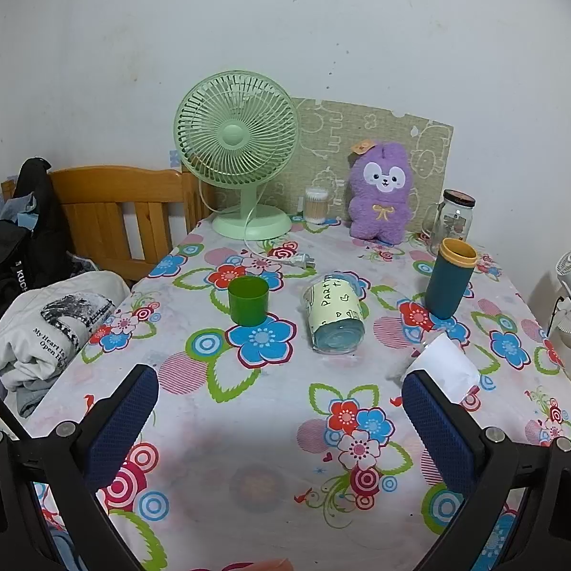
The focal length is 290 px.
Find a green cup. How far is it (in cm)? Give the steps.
Location: (248, 301)
Edge pixels: (248, 275), (248, 326)
Apparent span = 326 - 275 = 51 px
Actual span ~ 6.7 cm
Depth = focal length * actual span / apparent span = 290 * 6.7 / 51 = 38.1 cm
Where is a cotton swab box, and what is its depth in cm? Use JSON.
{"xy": [316, 205], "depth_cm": 65.2}
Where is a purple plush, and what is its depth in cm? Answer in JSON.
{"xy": [380, 192], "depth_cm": 56.0}
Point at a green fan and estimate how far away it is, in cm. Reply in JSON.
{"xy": [238, 151], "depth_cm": 45.1}
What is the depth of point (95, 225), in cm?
79.2
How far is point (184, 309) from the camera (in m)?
0.395
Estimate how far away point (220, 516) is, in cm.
17.8
